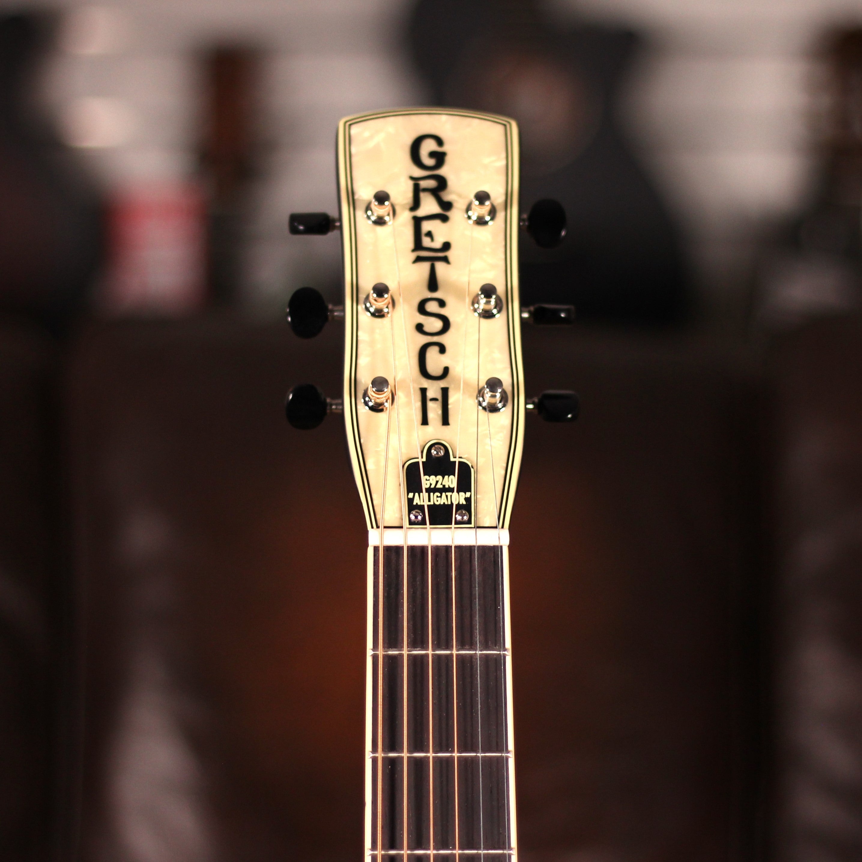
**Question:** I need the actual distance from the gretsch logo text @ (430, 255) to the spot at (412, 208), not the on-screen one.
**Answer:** 1.9 centimetres.

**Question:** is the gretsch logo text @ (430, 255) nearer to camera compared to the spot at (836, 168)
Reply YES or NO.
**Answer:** YES.

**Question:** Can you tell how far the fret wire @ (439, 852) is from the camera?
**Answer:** 48.5 centimetres.

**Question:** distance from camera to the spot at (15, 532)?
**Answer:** 61.8 centimetres.

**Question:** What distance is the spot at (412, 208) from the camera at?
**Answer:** 50.8 centimetres.

